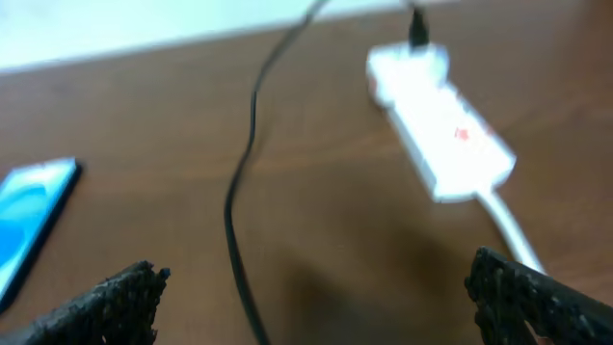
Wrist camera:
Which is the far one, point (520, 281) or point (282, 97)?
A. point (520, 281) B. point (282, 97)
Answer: B
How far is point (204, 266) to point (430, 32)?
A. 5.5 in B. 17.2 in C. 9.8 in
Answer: B
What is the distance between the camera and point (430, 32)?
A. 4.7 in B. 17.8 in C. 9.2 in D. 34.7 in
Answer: B
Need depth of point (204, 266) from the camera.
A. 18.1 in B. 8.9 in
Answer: B
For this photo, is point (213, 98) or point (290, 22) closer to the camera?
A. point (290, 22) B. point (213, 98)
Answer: B
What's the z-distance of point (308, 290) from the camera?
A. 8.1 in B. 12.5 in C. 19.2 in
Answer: A
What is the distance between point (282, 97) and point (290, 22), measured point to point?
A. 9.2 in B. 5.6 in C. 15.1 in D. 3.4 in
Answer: A
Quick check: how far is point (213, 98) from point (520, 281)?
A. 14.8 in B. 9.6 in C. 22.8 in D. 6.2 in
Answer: A
